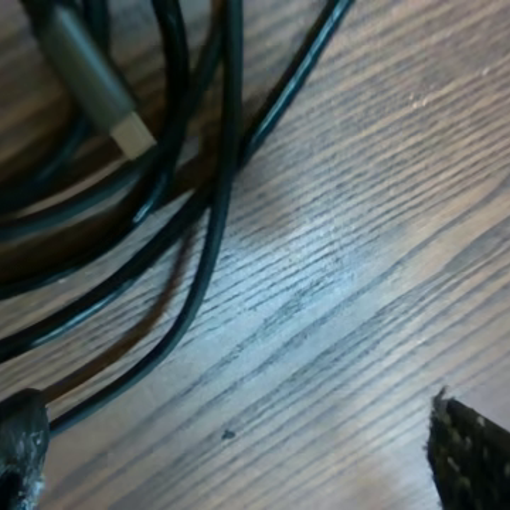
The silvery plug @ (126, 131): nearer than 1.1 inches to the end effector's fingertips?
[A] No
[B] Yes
A

